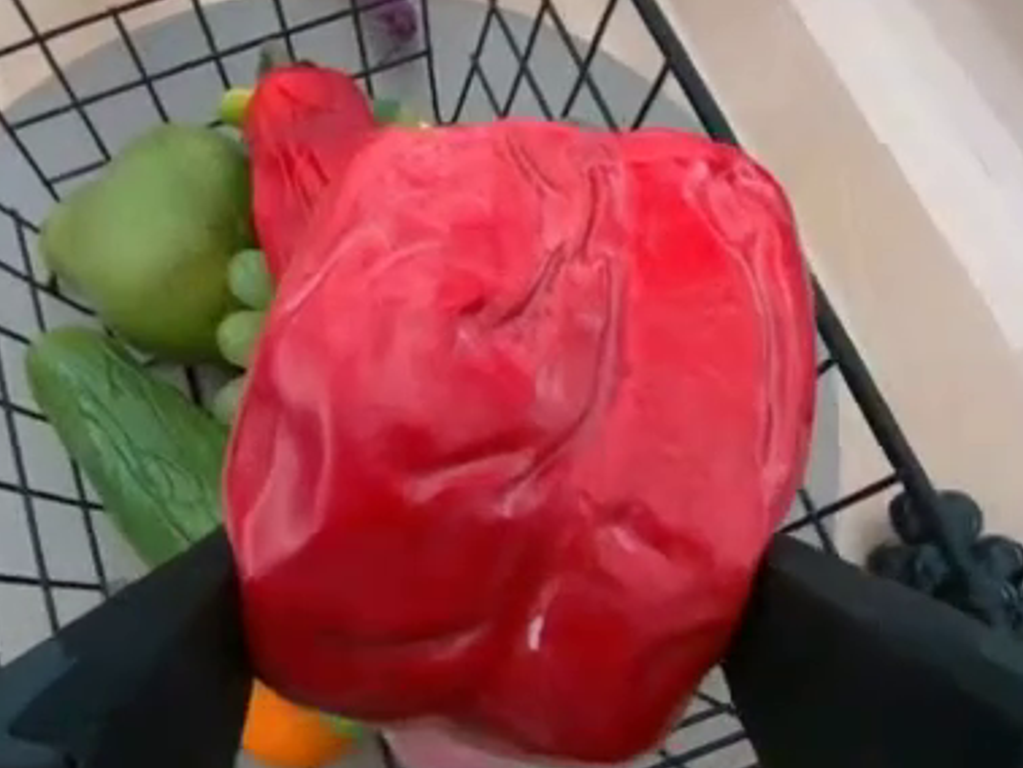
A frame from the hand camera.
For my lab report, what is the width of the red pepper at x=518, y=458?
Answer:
5.4 centimetres
